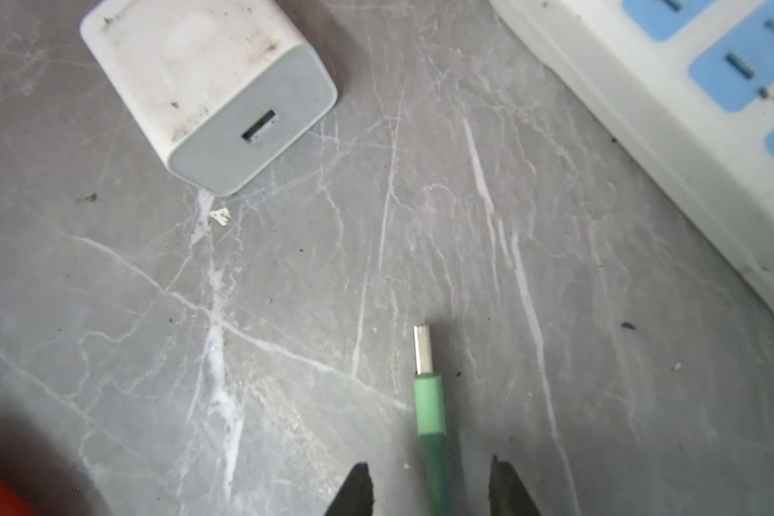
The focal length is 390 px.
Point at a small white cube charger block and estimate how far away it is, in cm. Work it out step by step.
Pixel: (216, 72)
Opposite edges: (138, 123), (276, 4)
Apparent span = √((276 − 138)² + (123 − 4)²) = 182 px
True span ≈ 5.1 cm
Distance = focal length × true span / apparent span = 390 × 5.1 / 182 = 10.9 cm
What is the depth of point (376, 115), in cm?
13.6
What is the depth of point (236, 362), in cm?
12.8
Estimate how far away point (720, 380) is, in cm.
11.0
